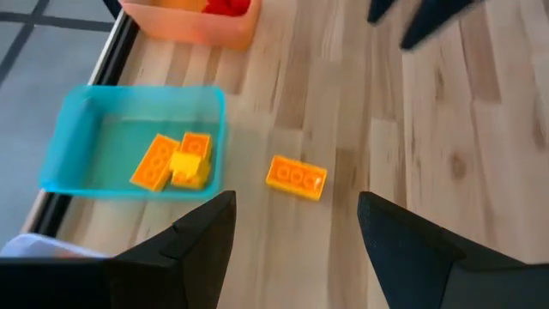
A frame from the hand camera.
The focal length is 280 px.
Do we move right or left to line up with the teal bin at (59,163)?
The teal bin at (59,163) is positioned to the gripper's left.
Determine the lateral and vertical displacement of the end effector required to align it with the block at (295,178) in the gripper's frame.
The sideways and vertical offset from the gripper's axis to the block at (295,178) is 1 centimeter right and 8 centimeters down.
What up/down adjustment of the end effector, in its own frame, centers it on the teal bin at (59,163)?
The up/down offset of the teal bin at (59,163) from the tool axis, in the tool frame, is 5 centimeters down.
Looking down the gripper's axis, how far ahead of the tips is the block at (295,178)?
The gripper's remaining advance to be level with the block at (295,178) is 20 centimeters.
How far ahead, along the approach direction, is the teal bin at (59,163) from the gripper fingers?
Along where the gripper points, the separation between its tips and the teal bin at (59,163) is 18 centimeters.
